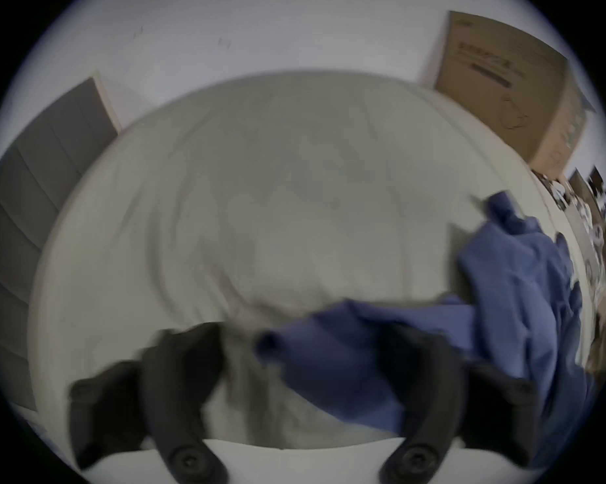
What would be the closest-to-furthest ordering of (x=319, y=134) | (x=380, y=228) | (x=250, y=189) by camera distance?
1. (x=380, y=228)
2. (x=250, y=189)
3. (x=319, y=134)

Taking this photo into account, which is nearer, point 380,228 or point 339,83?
point 380,228

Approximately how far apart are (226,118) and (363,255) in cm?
31.2

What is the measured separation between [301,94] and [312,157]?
0.844 ft

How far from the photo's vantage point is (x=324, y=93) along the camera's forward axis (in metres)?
0.307

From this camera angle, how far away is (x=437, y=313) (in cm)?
9.7

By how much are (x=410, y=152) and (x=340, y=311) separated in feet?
0.645

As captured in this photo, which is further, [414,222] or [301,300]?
[414,222]

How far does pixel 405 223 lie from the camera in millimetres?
127

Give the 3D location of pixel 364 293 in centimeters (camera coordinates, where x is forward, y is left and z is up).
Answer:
(10.3, -3.6, -3.0)

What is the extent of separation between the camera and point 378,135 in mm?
198

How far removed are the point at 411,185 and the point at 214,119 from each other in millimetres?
329

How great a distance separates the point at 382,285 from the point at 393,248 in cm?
2.8

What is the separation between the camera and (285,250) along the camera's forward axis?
120mm

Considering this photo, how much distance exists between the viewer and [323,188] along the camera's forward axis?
0.147 meters

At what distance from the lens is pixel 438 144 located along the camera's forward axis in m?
0.199

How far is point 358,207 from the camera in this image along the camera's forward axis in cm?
13.6

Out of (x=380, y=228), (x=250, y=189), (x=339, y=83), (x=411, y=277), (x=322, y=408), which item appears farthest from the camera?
(x=339, y=83)

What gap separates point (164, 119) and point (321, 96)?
1.483 feet

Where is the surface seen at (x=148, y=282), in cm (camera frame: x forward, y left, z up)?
(11.0, 12.0, -3.1)

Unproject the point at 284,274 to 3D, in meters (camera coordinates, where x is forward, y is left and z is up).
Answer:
(0.112, 0.011, -0.020)

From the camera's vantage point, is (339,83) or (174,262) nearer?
(174,262)

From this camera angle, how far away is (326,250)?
0.389 feet
